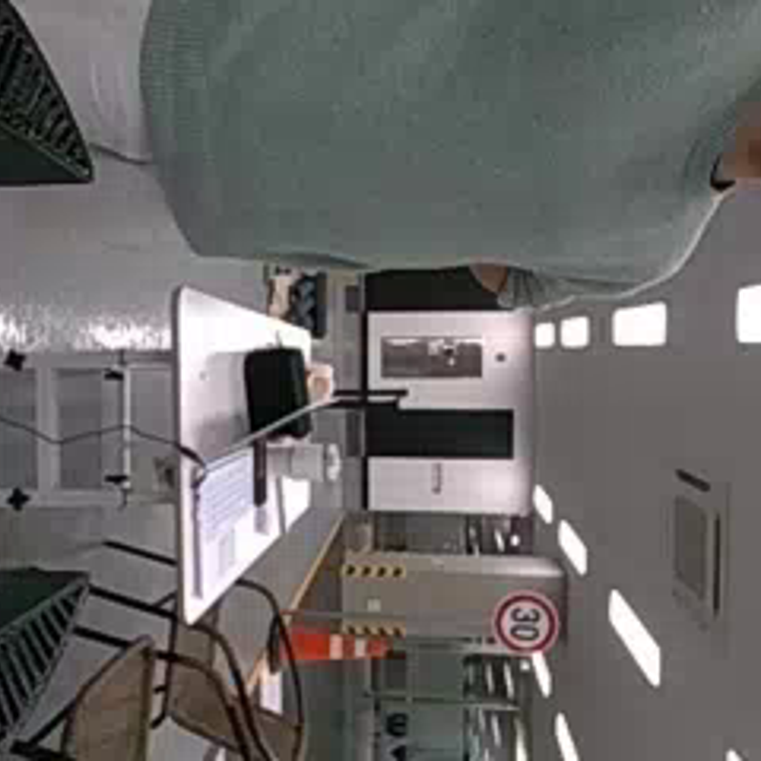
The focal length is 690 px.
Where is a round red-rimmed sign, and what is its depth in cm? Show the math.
Pixel: (527, 623)
Edges: (493, 621), (556, 621)
Span in pixels = 556 − 493 = 63 px
True span ≈ 44.8 cm
Distance from the camera = focal length × true span / span in pixels = 690 × 44.8 / 63 = 490.7 cm
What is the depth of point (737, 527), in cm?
357.4
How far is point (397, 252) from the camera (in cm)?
87.0
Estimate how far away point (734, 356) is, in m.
3.66
